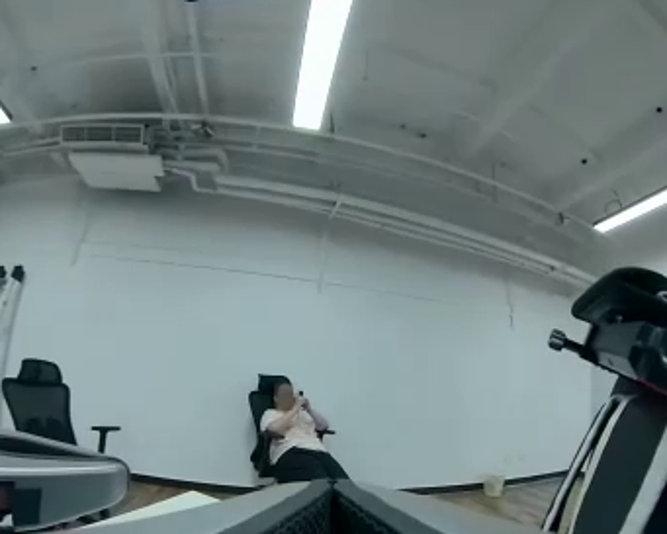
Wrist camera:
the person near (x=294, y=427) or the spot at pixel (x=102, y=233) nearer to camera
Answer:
the person near (x=294, y=427)
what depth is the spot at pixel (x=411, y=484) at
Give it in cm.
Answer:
about 242 centimetres
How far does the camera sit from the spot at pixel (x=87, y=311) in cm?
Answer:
about 234 centimetres
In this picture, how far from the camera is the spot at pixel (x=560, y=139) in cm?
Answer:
about 279 centimetres
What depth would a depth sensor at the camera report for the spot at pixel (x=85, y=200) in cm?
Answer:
about 272 centimetres
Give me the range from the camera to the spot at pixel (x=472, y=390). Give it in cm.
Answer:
about 292 centimetres
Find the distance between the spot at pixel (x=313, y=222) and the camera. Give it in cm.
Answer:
about 319 centimetres
